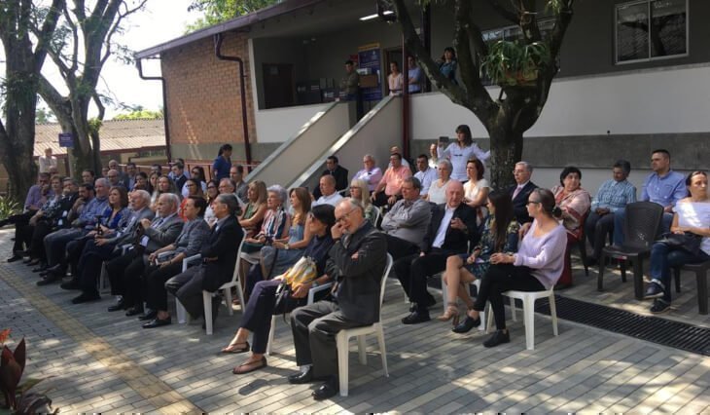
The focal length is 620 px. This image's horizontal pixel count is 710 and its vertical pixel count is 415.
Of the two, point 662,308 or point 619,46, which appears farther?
point 619,46

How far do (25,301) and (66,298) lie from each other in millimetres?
533

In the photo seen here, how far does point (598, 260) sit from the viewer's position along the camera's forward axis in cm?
748

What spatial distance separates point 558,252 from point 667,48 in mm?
6612

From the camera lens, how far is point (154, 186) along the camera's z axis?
1138cm

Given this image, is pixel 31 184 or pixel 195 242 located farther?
pixel 31 184

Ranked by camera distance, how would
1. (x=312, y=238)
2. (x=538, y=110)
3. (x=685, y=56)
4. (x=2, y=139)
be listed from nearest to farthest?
1. (x=312, y=238)
2. (x=538, y=110)
3. (x=685, y=56)
4. (x=2, y=139)

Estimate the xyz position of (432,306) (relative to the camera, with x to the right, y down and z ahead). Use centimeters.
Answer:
(82, 104, 651)

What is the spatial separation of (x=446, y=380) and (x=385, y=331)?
124 cm

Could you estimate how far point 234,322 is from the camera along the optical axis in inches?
254

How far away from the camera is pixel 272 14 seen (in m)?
13.1

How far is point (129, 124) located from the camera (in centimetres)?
3781

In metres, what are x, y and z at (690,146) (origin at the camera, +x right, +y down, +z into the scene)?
(4.44, -0.81, 8.19)

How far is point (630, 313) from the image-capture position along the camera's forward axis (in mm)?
5898

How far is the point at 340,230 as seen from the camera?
4863 mm

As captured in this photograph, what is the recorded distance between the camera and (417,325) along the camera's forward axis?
19.6ft

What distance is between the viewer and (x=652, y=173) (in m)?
7.84

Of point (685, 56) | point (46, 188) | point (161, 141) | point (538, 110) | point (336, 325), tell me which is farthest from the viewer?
point (161, 141)

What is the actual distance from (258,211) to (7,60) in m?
12.2

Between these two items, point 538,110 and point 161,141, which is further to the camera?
point 161,141

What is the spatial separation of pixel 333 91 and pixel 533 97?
9.20 metres

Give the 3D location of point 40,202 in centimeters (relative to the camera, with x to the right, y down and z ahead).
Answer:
(-592, -10, 1161)

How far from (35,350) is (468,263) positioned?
4.29 metres
